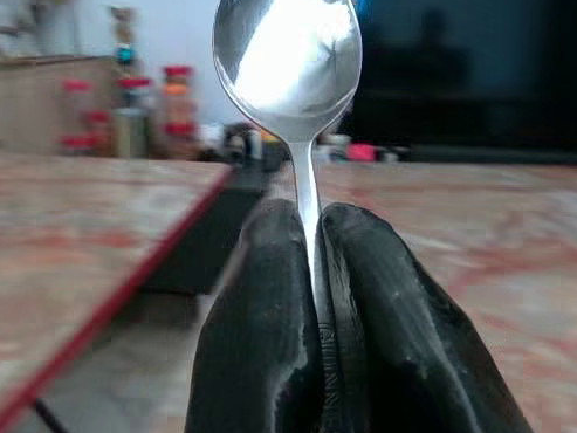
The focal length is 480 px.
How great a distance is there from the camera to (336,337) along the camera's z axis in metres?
0.077

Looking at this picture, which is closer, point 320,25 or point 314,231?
point 314,231

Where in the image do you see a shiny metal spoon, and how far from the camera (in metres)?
(289, 34), 0.123 metres

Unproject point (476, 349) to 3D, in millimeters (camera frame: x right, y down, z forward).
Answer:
(25, 17, 64)

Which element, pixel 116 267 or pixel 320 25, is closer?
pixel 320 25

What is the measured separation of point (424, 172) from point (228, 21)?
818 millimetres

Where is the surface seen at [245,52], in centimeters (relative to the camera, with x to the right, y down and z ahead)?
(-1.2, -4.4, 12.3)

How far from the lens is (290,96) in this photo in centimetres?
12.1

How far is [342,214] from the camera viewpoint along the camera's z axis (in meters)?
0.090

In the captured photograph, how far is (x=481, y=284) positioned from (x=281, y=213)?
0.399 meters

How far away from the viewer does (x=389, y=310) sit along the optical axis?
0.066 metres

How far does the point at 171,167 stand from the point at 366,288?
83.5 centimetres

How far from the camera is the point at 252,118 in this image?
0.121m

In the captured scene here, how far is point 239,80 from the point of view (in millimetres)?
122

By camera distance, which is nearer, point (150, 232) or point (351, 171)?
point (150, 232)

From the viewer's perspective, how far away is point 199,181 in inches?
31.84

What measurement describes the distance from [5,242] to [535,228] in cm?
62.5

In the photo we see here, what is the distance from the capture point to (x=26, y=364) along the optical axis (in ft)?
1.140
